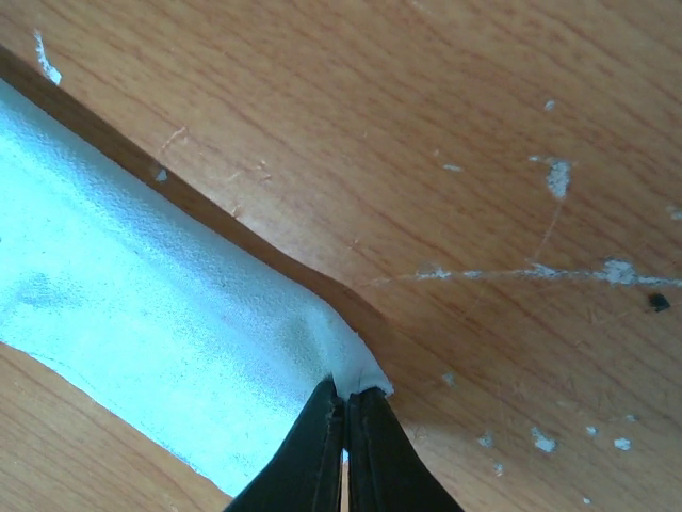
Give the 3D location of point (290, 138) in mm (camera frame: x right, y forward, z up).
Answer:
(-10, 82, 23)

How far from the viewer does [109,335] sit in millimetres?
105

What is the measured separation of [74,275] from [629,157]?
121mm

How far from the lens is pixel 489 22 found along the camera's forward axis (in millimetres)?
70

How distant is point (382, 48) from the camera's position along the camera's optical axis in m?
0.074

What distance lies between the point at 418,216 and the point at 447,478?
0.063 m

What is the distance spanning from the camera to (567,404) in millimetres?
86

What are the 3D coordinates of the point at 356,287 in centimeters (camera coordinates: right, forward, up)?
(0.3, 8.9, -0.7)

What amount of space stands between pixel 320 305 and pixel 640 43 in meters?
0.073

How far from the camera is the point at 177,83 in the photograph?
8.4 cm

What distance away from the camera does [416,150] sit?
0.256ft

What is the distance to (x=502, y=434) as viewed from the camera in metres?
0.091

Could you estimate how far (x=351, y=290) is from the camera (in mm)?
89

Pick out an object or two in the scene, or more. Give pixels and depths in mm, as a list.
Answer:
- cloth [139,320]: 102 mm

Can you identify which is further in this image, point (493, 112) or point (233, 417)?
point (233, 417)

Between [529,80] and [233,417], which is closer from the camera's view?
[529,80]

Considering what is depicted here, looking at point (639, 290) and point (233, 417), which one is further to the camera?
point (233, 417)
